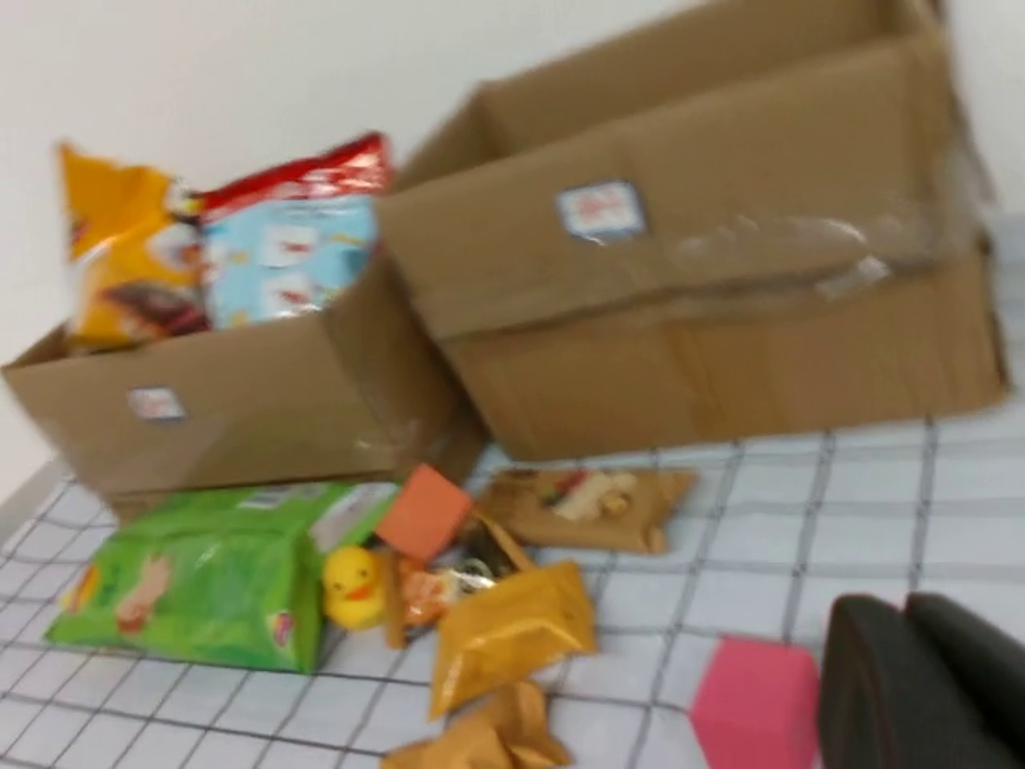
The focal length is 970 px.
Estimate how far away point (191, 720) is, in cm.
52.6
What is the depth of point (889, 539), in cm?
43.4
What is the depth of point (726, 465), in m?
0.52
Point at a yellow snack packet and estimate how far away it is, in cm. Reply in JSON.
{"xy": [133, 217], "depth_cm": 69.3}
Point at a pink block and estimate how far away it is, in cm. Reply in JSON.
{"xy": [753, 713], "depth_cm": 34.7}
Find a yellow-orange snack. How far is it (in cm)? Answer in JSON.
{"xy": [514, 628], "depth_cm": 43.5}
